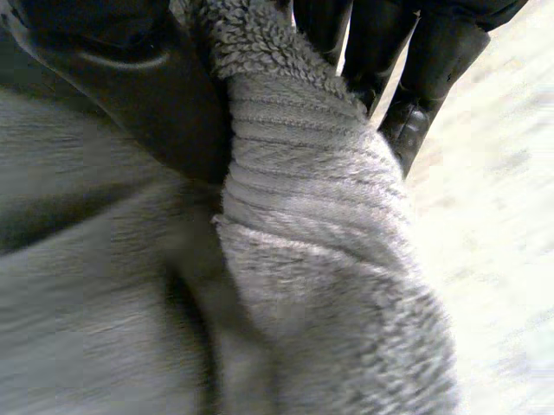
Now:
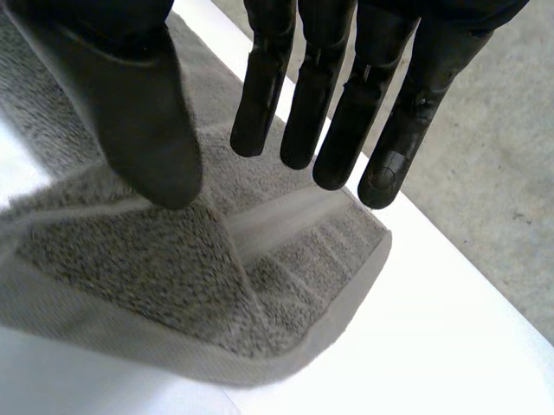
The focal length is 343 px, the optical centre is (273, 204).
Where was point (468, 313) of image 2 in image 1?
out of view
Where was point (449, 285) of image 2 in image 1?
out of view
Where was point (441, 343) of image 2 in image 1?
out of view
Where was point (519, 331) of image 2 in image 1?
out of view
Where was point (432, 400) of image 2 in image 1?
out of view
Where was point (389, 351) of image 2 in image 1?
out of view
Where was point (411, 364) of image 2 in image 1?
out of view
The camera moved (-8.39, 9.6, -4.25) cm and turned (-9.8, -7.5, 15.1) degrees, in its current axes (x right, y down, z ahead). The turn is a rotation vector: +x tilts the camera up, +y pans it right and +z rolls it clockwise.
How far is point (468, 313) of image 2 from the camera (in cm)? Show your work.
In image 1: out of view, so can't triangulate
Estimated depth ≈ 40.6 cm
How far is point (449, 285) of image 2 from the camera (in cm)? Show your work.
In image 1: out of view, so can't triangulate
Estimated depth ≈ 43.2 cm
